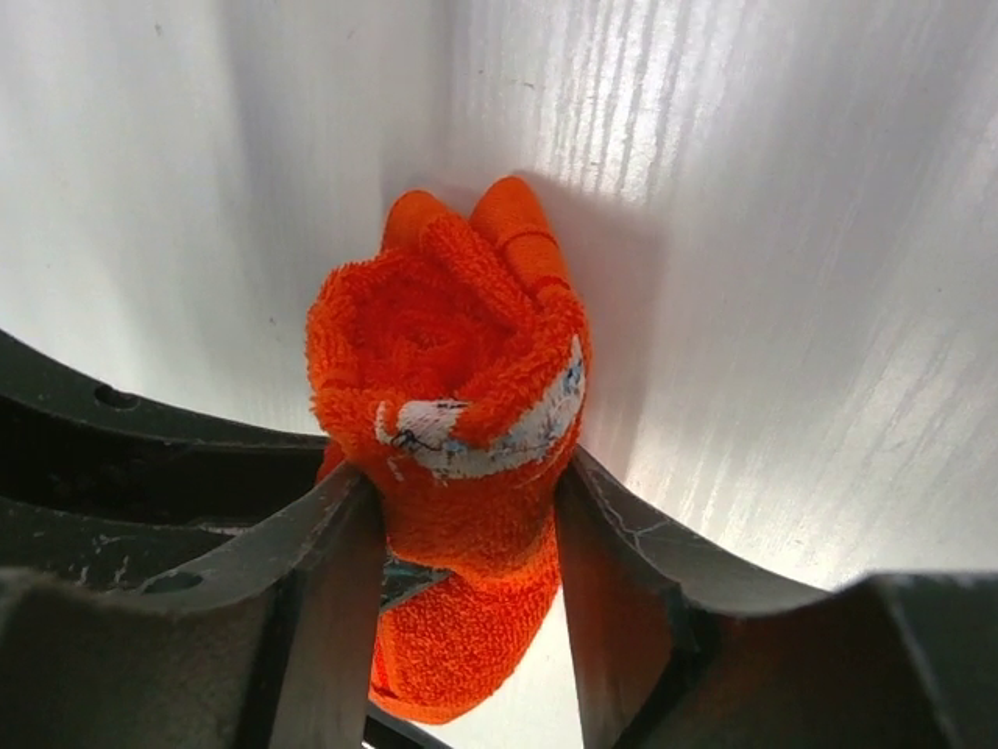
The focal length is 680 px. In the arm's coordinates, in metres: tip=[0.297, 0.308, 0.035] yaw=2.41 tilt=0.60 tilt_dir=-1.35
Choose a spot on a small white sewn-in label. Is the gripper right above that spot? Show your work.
Small white sewn-in label: at (490, 457)
Spot straight below the gripper: (469, 452)
Offset right in the picture ≈ 0.017 m
Offset up in the picture ≈ 0.022 m
Picture right, in the arm's axes = (cos(yaw), sin(yaw)) = (cos(2.41), sin(2.41)) = (-0.744, 0.668)
Picture up, in the arm's axes = (-sin(yaw), cos(yaw)) = (-0.668, -0.744)
Move = offset right · picture right + offset up · picture up = 0.017 · (-0.744, 0.668) + 0.022 · (-0.668, -0.744) = (-0.027, -0.005) m
New position = tip + move = (0.297, 0.308) + (-0.027, -0.005) = (0.270, 0.303) m
Length of the move = √((-0.027)² + (-0.005)²) = 0.027 m
Lined up (within 0.02 m)? 0.027 ≥ 0.02, so no
